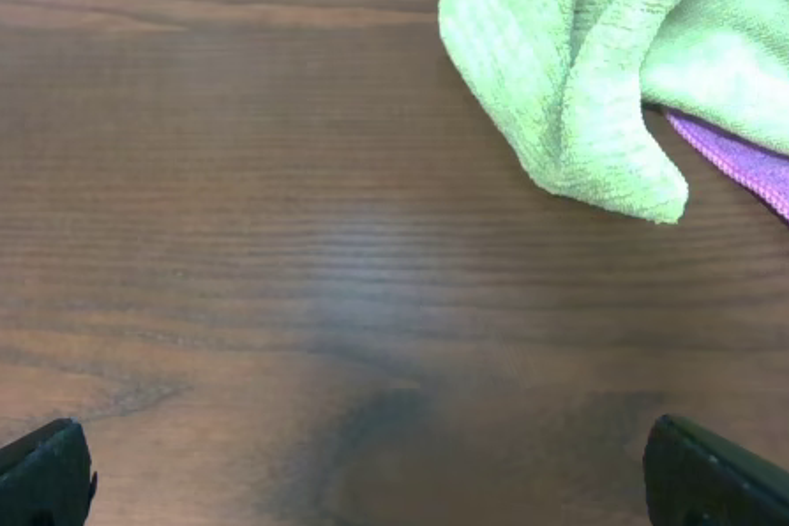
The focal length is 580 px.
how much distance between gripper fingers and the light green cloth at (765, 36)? The Euclidean distance from the gripper fingertips to the light green cloth at (765, 36) is 23.9 centimeters.
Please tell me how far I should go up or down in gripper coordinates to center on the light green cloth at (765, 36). In the gripper's own frame, the vertical correction needed to align with the light green cloth at (765, 36) is 5.6 centimeters up.
